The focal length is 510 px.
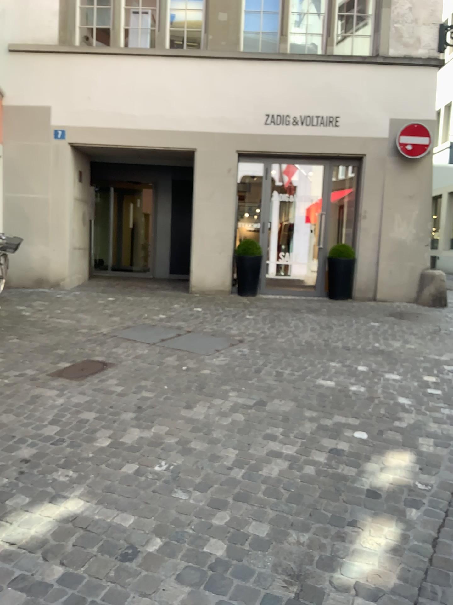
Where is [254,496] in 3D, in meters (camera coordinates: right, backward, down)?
(0.13, -2.48, 0.96)

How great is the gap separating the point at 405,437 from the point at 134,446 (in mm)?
1688

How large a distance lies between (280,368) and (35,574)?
9.63 feet

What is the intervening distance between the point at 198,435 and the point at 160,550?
3.58 ft

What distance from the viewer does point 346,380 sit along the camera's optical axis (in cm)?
426

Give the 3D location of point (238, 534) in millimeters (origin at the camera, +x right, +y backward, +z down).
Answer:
(47, -2191, 1009)

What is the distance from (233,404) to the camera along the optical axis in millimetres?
3684

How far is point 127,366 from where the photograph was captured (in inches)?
178

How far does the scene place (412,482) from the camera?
2.68m

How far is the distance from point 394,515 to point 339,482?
34cm

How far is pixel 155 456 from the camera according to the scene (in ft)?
9.34

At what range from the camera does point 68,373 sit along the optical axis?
4.23m

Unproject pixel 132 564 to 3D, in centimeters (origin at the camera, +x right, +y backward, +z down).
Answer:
(-38, -199, 104)

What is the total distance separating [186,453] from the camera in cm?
289

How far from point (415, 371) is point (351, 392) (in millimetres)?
890

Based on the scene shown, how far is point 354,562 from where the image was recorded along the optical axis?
2.03 metres

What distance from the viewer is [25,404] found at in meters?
3.56
